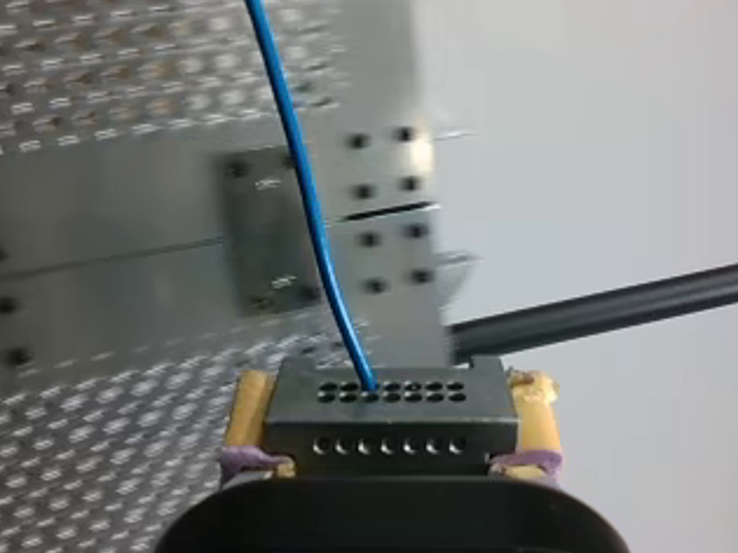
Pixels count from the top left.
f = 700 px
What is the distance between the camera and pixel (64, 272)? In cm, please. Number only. 41.1
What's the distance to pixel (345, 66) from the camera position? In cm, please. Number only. 42.1
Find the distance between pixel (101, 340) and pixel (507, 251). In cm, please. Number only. 27.2
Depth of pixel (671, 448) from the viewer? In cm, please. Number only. 55.1
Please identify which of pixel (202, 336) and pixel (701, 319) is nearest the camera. pixel (202, 336)
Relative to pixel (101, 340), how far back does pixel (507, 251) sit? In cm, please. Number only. 7.4
